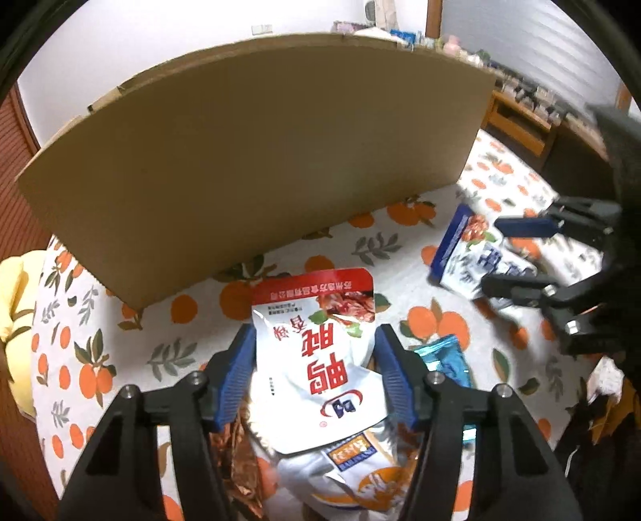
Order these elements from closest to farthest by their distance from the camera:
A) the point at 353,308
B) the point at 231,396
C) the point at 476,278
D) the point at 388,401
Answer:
the point at 231,396 → the point at 388,401 → the point at 353,308 → the point at 476,278

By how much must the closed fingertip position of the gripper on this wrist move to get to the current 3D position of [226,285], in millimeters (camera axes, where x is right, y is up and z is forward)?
(-59, 23, 21)

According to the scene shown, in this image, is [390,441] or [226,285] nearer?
[390,441]

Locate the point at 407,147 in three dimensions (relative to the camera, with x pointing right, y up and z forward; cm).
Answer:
(5.7, 7.6, 13.7)

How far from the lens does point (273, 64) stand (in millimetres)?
66

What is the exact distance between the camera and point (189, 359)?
0.124 meters

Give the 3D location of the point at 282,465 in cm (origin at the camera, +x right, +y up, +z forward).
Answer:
(-1.7, -9.2, 8.6)

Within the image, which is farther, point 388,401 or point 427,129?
point 427,129

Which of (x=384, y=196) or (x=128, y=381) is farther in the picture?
(x=384, y=196)

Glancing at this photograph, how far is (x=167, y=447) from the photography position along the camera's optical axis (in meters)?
0.091

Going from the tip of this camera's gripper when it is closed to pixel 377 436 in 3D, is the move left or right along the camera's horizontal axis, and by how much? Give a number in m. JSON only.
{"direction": "right", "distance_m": 0.027}

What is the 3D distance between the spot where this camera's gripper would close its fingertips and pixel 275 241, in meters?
0.062

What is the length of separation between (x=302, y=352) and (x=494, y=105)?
4.652 ft

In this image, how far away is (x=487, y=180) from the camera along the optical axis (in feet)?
0.740

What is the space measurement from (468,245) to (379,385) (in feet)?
0.371

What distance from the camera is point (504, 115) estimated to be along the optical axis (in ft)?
2.668

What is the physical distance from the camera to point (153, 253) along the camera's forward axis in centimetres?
10.8

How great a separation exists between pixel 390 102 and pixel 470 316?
5.40 inches

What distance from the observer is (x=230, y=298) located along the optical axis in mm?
147

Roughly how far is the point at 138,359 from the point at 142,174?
0.385 feet

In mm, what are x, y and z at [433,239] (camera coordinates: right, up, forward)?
(87, 20, 172)

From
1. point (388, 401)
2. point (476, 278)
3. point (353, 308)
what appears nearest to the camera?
point (388, 401)

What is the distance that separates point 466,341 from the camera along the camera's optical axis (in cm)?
12.8

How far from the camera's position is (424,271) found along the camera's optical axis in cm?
15.7

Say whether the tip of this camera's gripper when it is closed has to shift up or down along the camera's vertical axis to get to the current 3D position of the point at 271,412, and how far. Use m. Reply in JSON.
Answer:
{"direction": "down", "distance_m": 0.031}

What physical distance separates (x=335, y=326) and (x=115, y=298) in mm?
171

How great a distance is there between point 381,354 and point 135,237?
0.129 metres
